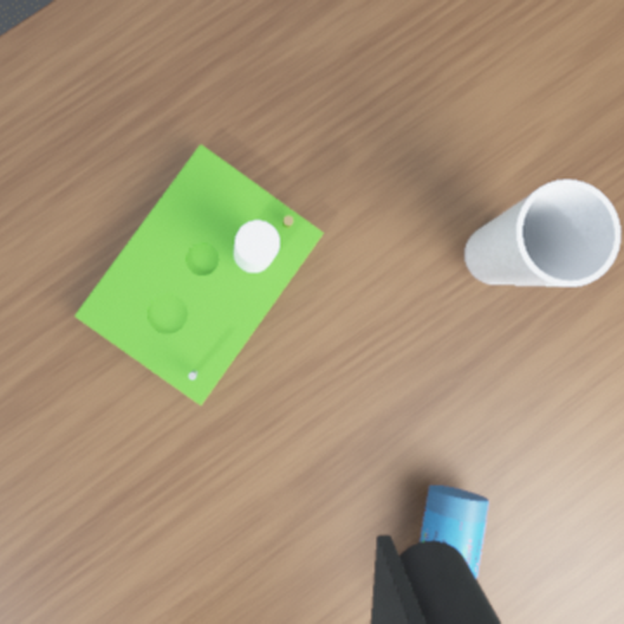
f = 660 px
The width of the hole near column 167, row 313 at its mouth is 3 centimeters.
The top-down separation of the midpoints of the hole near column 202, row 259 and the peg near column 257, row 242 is 4 centimeters.
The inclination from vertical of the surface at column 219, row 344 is 90 deg.
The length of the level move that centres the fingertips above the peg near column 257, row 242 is 11 centimeters.
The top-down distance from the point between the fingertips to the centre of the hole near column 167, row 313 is 6 centimeters.
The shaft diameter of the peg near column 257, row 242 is 3 centimeters.
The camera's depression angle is 82 deg.
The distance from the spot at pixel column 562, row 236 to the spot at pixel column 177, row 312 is 28 centimeters.
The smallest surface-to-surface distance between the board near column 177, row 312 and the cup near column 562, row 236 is 11 centimeters.
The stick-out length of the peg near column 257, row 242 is 6 centimeters.
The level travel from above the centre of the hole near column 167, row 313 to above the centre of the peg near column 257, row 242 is 8 centimeters.
